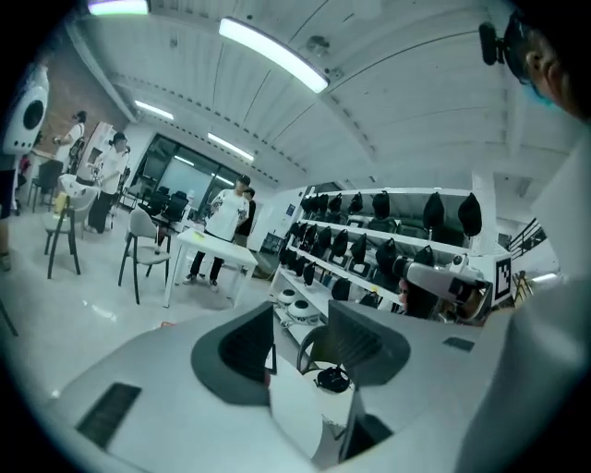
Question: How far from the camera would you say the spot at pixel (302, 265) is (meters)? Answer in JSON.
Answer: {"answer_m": 1.62}

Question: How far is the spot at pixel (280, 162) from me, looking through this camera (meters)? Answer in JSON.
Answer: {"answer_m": 3.15}

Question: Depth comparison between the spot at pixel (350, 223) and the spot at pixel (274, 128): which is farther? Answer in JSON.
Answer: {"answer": "spot at pixel (274, 128)"}

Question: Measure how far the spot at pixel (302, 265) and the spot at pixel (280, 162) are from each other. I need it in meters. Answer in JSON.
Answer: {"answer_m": 2.67}

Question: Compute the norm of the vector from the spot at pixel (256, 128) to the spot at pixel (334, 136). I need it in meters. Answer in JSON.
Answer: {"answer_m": 1.61}

